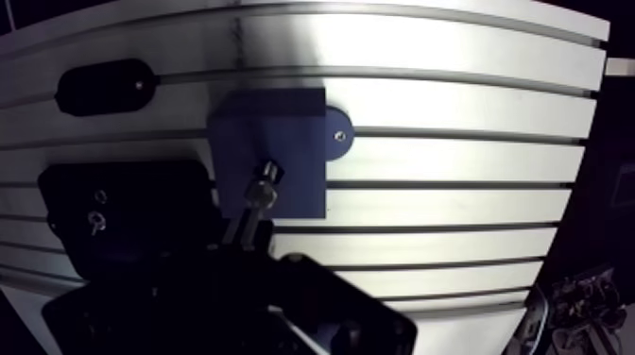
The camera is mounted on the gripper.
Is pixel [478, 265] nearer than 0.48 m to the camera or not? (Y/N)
Y

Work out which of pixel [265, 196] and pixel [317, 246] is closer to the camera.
Out of pixel [265, 196] and pixel [317, 246], closest to the camera is pixel [265, 196].

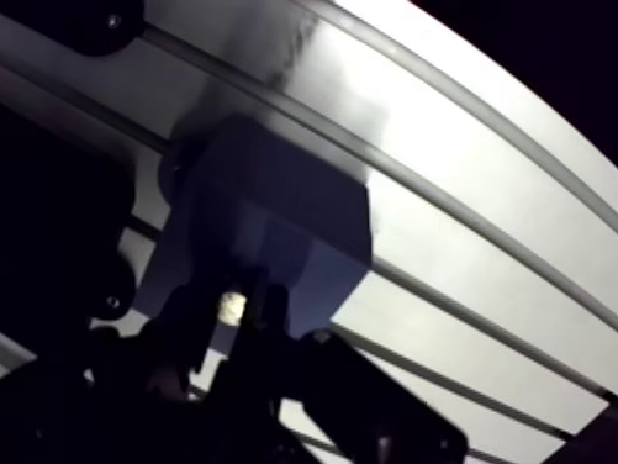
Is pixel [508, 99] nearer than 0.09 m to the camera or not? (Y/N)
N

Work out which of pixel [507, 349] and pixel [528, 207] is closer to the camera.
Out of pixel [507, 349] and pixel [528, 207], closest to the camera is pixel [528, 207].

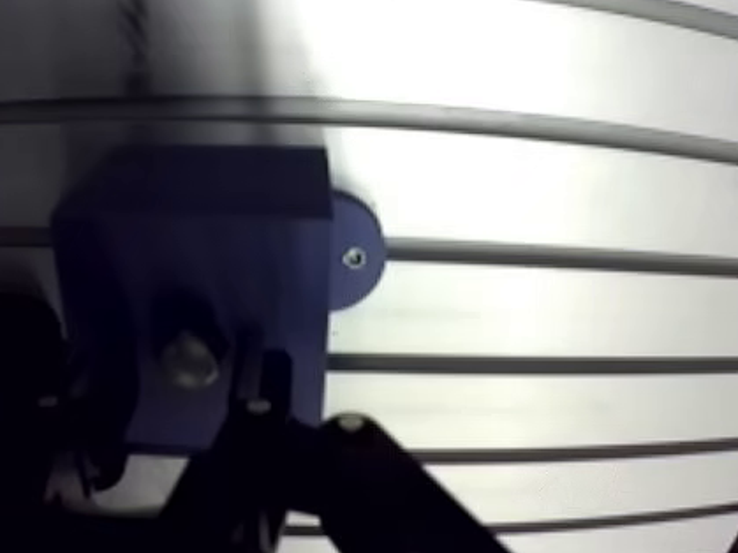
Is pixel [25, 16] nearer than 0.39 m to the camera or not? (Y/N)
Y

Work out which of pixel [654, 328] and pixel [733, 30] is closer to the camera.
Out of pixel [654, 328] and pixel [733, 30], closest to the camera is pixel [733, 30].

